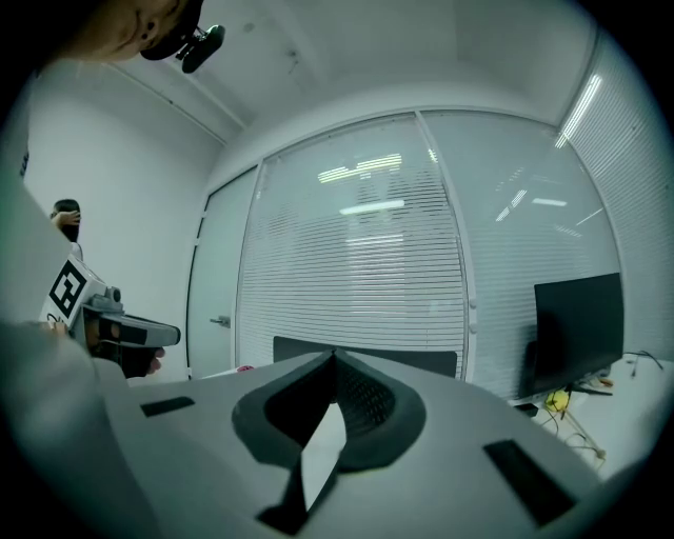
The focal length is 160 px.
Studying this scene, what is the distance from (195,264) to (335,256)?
149.0 centimetres

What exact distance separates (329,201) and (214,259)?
106.0cm

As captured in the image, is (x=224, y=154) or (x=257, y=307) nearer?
(x=257, y=307)

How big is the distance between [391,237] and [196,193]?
2149 mm

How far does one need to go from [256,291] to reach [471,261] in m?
1.06

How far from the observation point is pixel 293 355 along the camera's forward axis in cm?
66.7

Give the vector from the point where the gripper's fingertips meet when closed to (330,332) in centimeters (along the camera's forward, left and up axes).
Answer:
(56.2, 2.2, -21.1)

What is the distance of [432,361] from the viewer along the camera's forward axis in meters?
0.46

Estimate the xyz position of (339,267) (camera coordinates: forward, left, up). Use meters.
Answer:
(0.709, -0.013, 0.017)

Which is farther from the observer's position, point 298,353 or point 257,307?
point 257,307

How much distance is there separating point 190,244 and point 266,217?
113.6cm

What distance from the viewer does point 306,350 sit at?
647 mm

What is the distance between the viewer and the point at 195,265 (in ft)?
4.15

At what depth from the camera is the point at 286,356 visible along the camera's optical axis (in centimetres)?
67.7

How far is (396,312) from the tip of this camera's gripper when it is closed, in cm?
54.8

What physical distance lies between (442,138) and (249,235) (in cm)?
132.8

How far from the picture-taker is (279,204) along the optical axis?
3.079 feet

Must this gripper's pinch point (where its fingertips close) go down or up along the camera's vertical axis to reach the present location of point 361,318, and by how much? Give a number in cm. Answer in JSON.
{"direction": "down", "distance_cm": 13.8}

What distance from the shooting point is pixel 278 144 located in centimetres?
108.8

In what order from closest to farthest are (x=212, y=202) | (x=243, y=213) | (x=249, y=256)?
1. (x=249, y=256)
2. (x=243, y=213)
3. (x=212, y=202)

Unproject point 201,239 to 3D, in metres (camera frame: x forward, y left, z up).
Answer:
(1.300, 1.355, 0.325)

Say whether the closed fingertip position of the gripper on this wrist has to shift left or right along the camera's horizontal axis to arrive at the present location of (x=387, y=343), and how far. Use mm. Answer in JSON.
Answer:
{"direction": "right", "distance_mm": 203}

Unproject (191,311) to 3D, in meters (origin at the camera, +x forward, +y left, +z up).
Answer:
(1.181, 1.389, -0.375)

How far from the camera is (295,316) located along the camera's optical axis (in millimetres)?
745

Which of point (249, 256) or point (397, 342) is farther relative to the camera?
point (249, 256)

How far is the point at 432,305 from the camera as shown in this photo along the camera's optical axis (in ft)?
1.78

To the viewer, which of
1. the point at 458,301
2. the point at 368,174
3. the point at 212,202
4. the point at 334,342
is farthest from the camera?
the point at 212,202
